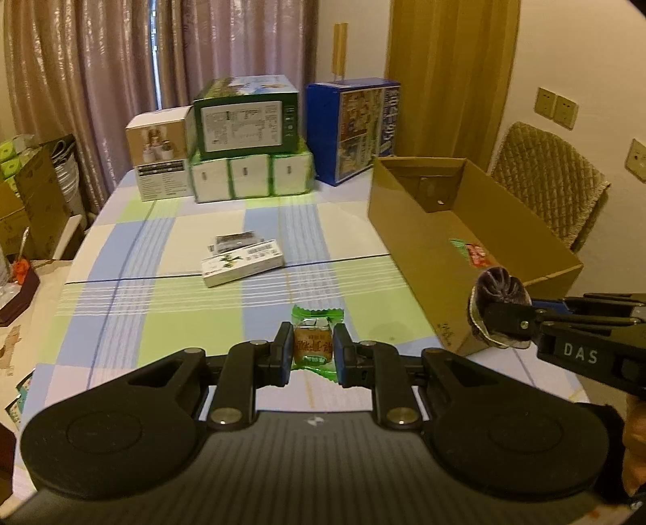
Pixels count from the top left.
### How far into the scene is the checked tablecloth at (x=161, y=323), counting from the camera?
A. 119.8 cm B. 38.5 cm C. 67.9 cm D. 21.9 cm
B.

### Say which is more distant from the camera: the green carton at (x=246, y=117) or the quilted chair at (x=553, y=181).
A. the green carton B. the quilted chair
B.

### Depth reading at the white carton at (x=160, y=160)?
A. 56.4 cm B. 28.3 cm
A.

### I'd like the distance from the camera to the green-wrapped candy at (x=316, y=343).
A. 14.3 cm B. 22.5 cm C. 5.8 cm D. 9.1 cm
A.

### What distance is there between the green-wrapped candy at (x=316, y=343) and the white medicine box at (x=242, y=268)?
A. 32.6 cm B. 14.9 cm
A.

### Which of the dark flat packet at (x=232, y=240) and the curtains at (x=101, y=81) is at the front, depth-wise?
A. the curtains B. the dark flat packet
B.

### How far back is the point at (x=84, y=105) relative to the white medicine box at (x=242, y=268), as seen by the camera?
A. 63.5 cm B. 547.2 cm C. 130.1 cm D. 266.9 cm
A.

